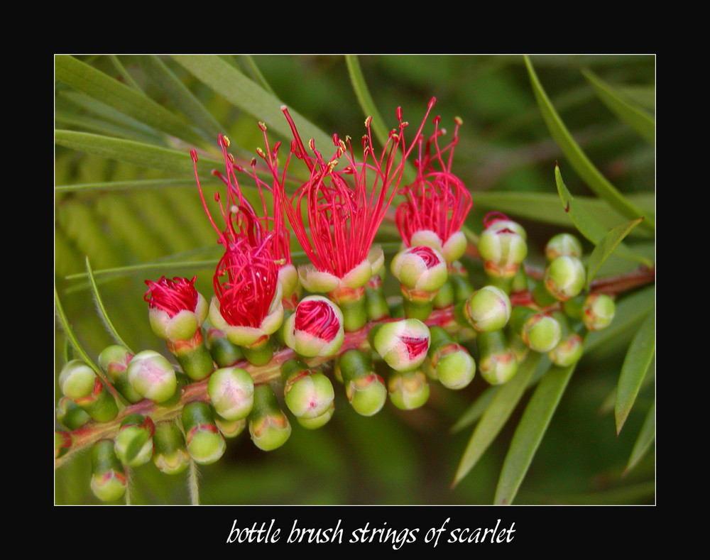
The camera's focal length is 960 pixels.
Q: Is the separation between the cluster of buds at (328, 307) and the camera under 200 mm?
A: Yep.
Q: distance camera the bottlebrush flower at (244, 269)
A: The depth is 117 mm.
Q: camera to the point at (65, 233) longer than camera to the point at (517, 338)?
A: Yep.
Q: The point at (140, 216) or the green seed capsule at (268, 420): which one is farther away from the camera?
A: That would be the point at (140, 216).
Q: Give the depth of the point at (180, 202) relative to the camera.
A: 172 mm from the camera.
Q: Compute the depth of the emerging red flower at (345, 197) in camera coordinates.
A: About 122 mm from the camera.
Q: distance from the green seed capsule at (268, 420) to the bottlebrush flower at (244, 269)?
A: Around 19 mm.
